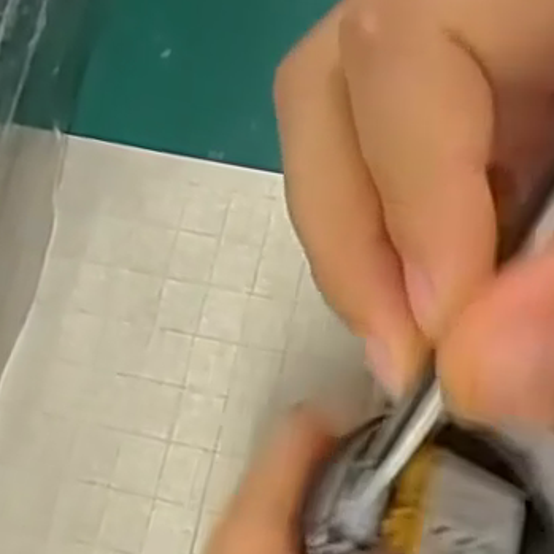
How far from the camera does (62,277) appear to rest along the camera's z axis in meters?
0.218

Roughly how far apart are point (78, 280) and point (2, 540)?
0.193ft

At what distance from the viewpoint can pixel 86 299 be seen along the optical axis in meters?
0.217

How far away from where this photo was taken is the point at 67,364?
0.212 metres

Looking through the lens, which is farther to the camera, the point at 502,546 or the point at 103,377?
the point at 103,377

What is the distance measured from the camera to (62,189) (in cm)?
22.6

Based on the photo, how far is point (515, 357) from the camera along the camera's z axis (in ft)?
0.405

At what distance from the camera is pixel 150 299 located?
0.218 m

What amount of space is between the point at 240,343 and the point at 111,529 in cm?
4.8

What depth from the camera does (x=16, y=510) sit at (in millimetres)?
199

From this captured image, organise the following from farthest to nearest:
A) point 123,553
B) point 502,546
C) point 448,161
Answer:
1. point 123,553
2. point 502,546
3. point 448,161

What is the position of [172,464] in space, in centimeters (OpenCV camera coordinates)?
(-2.2, 4.0, 20.5)

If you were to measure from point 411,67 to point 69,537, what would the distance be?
4.88 inches

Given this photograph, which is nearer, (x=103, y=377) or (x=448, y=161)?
(x=448, y=161)

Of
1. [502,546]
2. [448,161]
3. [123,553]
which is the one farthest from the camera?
[123,553]

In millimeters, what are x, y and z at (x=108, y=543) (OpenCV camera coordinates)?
(-35, 55, 198)

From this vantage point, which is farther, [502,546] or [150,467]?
[150,467]

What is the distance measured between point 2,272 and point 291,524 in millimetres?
106

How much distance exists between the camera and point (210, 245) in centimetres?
22.3

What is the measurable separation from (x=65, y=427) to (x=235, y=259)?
53 mm

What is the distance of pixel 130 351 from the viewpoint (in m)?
0.214

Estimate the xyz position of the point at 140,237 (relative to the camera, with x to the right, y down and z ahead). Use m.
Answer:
(-0.032, -0.009, 0.223)
